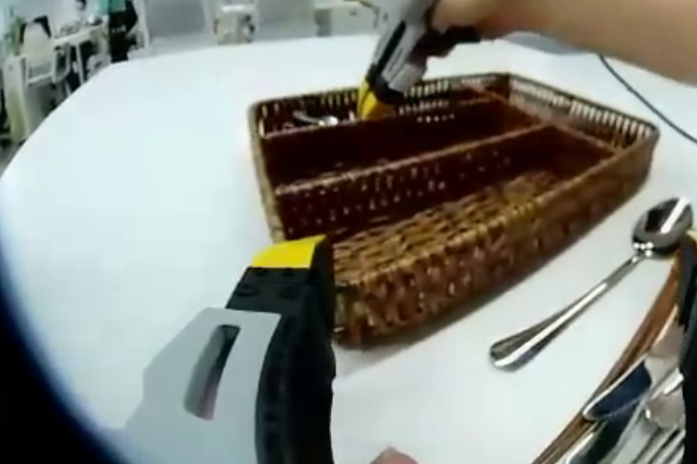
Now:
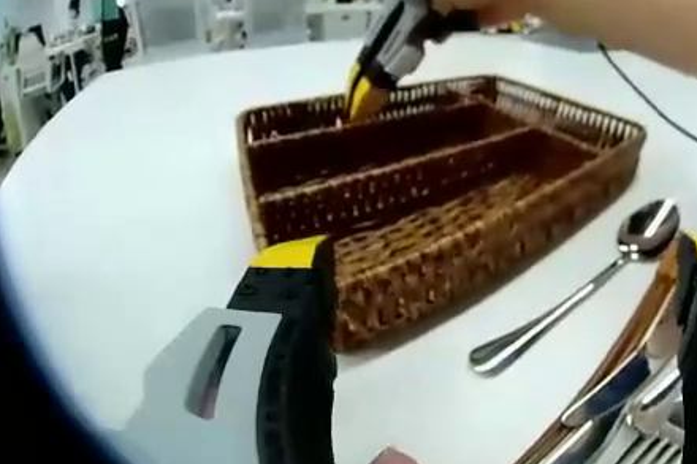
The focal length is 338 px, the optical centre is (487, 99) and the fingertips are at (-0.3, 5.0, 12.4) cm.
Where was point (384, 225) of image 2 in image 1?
[400, 219]
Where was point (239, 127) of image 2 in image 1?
[251, 119]
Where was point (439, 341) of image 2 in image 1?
[460, 335]
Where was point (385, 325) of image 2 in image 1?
[405, 319]
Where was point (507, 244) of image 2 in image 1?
[526, 239]
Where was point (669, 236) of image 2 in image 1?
[682, 235]
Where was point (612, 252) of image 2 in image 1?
[627, 249]
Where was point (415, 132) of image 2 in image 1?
[431, 127]
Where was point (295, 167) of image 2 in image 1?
[310, 159]
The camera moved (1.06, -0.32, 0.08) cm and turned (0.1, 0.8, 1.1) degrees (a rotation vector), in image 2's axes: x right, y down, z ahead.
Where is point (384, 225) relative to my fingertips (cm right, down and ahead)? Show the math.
Match in image 1: (400, 219)
Lens distortion: too large to triangulate
Depth ≈ 21.6 cm
Right of the camera ≈ -7.2 cm
Down from the camera ≈ 8.8 cm
Offset = (right, down, depth) - fingertips = (-7.2, 8.8, 21.6) - (-0.3, 5.0, 12.4) = (-6.9, 3.8, 9.2) cm
Between the fingers? no
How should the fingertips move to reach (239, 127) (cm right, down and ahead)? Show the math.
Match in image 1: (251, 119)
Lens distortion: too large to triangulate
Depth ≈ 22.9 cm
Right of the camera ≈ -21.1 cm
Down from the camera ≈ 2.4 cm
Offset = (right, down, depth) - fingertips = (-21.1, 2.4, 22.9) - (-0.3, 5.0, 12.4) = (-20.8, -2.6, 10.5) cm
Between the fingers? no
